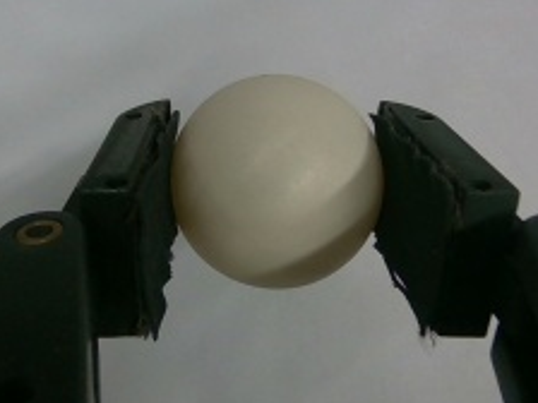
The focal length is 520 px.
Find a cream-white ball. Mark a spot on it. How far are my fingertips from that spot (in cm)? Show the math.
Where the fingertips would meet: at (270, 162), depth ≈ 11.4 cm
Cream-white ball: at (277, 161), depth ≈ 7.7 cm
Ahead = object depth − fingertip depth = 7.7 − 11.4 = -3.7 cm
Right of the fingertips ≈ -0.2 cm
Down from the fingertips ≈ -0.2 cm
Distance = √(ahead² + right² + down²) = √((-3.7)² + (-0.2)² + (-0.2)²) = 3.7 cm
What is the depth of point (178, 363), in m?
0.165
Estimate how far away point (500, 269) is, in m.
0.066
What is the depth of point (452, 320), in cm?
6.9
